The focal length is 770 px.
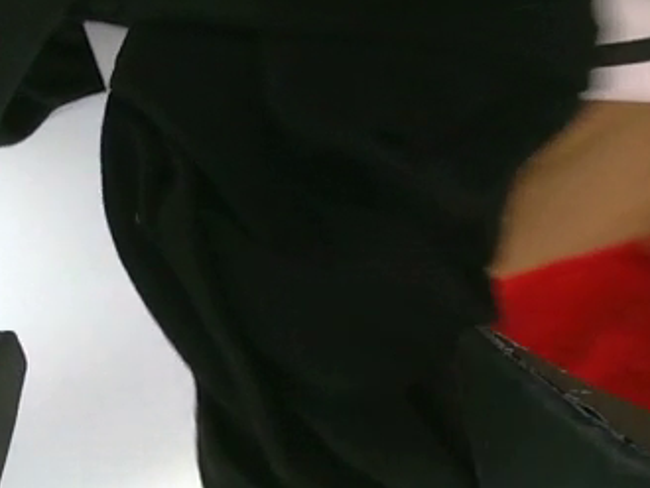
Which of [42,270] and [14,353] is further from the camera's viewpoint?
[42,270]

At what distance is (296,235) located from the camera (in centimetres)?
16.8

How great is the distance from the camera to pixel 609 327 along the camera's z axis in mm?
264

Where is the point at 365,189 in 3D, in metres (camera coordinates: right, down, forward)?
(0.008, -0.012, 0.171)

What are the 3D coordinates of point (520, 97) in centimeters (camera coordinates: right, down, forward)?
(4.2, -3.3, 17.6)

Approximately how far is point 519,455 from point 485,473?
0.061 ft

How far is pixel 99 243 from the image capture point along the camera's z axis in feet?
0.977

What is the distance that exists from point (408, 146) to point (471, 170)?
1.7 centimetres

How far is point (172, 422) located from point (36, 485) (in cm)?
6.0

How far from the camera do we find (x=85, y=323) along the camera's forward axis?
298 millimetres

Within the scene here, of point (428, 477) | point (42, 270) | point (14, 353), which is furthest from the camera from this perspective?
point (42, 270)

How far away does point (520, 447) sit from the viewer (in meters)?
0.120

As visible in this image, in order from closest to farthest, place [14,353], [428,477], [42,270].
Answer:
[14,353], [428,477], [42,270]

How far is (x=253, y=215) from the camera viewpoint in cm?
16.5

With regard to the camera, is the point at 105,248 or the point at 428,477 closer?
the point at 428,477

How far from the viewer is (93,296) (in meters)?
0.298

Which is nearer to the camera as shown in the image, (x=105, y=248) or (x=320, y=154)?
(x=320, y=154)

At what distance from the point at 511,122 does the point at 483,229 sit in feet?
0.080

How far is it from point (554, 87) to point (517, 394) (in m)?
0.082

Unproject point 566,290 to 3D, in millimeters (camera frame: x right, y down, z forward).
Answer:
(78, 15, 262)

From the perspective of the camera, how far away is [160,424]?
1.002ft

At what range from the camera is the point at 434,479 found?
0.557ft

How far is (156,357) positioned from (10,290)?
0.063 meters
